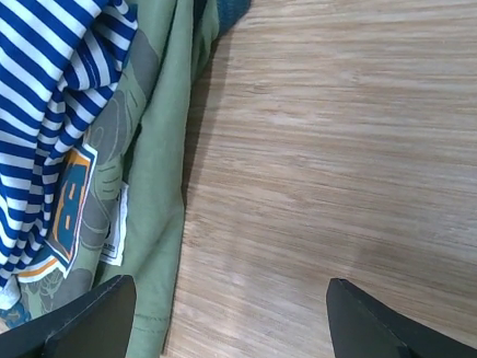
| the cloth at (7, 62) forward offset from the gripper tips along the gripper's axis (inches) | 3.4 |
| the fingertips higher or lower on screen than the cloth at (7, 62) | lower |
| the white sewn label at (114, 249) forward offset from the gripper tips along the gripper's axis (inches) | 1.8 |
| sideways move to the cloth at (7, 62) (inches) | 3.6 to the left |
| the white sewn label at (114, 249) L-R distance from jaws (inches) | 2.2 to the left |
